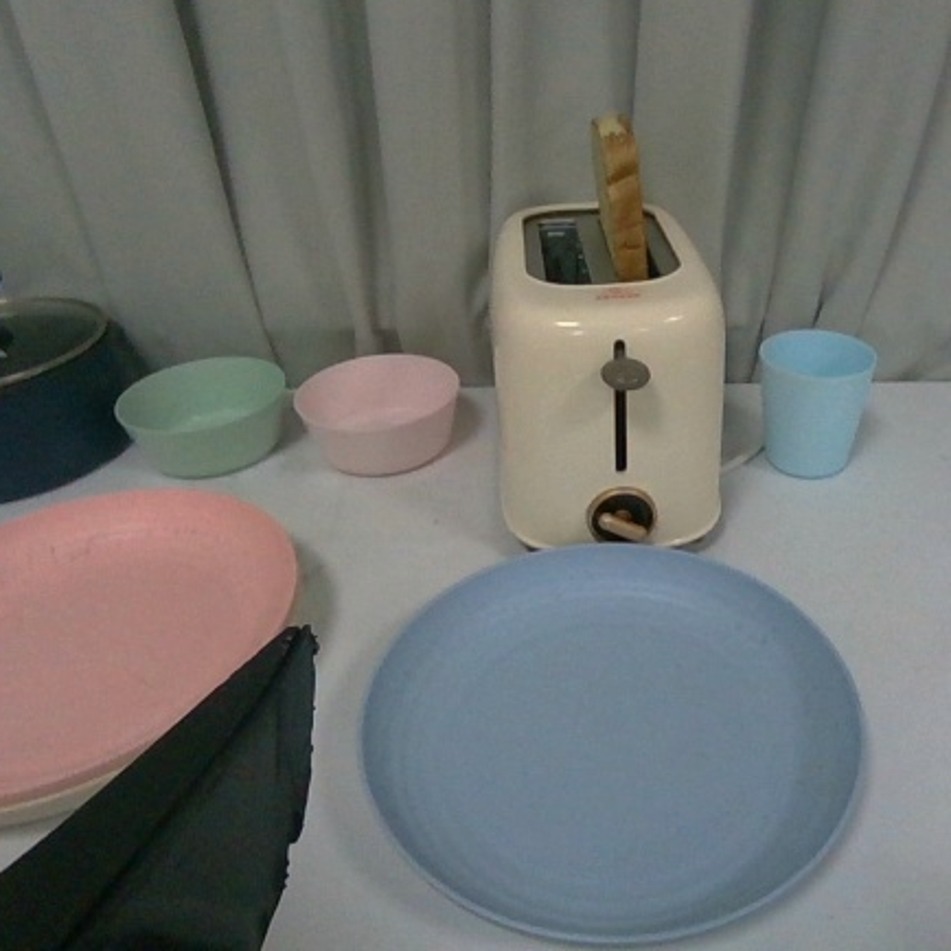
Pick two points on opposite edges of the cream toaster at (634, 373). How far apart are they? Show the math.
True size ≈ 12.5 cm
Opposite edges: (495, 376), (720, 372)
Size in pixels = √((720 - 495)² + (376 - 372)²) = 225 px
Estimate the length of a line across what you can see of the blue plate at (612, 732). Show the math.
True size ≈ 21.8 cm
Opposite edges: (362, 745), (860, 745)
Size in pixels = 860 - 362 = 498 px
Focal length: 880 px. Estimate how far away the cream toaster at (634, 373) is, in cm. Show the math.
Distance = focal length × true size / size in pixels = 880 × 12.5 / 225 = 48.9 cm
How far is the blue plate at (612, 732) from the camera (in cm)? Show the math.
Distance = focal length × true size / size in pixels = 880 × 21.8 / 498 = 38.5 cm
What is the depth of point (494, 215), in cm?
62.8
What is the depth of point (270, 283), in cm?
68.2
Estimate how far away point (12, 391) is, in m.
0.574
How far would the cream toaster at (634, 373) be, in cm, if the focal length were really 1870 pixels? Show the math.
Distance = focal length × true size / size in pixels = 1870 × 12.5 / 225 = 103.9 cm
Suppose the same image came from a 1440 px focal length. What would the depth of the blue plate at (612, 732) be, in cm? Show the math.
Distance = focal length × true size / size in pixels = 1440 × 21.8 / 498 = 63.0 cm
